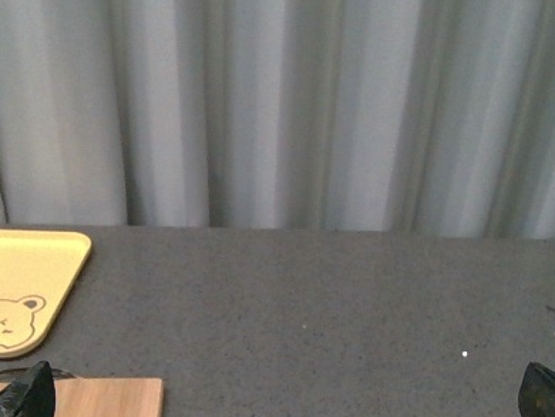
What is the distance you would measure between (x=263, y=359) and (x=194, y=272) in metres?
0.174

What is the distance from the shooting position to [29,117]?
26.66 inches

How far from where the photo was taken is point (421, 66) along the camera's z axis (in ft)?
2.276

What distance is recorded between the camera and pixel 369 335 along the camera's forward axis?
56.2 cm

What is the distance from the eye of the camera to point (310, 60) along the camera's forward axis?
0.701 m

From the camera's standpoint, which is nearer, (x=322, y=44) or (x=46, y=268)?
(x=46, y=268)

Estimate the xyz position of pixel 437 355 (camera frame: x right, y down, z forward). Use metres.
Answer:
(0.151, 0.139, 0.541)

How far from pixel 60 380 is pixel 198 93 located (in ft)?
1.245

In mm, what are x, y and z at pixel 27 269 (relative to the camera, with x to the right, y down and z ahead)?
(-293, 71, 639)

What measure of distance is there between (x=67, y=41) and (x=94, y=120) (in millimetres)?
95

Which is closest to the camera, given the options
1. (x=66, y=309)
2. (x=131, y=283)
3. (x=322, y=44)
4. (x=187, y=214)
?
(x=66, y=309)

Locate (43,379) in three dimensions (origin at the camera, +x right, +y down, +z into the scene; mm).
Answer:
(-39, 29, 90)

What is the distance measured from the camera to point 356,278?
2.169ft

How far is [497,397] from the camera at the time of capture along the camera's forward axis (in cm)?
49.3

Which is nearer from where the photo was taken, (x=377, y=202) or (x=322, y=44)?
(x=322, y=44)

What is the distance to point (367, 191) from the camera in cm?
75.4

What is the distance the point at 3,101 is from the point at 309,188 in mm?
405

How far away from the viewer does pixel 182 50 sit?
659 millimetres

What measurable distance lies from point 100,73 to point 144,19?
82 millimetres

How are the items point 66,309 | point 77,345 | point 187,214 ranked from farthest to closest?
point 187,214 > point 66,309 > point 77,345

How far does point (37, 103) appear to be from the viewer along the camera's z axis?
666mm

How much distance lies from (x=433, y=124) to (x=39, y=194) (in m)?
0.520

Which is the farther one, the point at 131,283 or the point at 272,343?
the point at 131,283
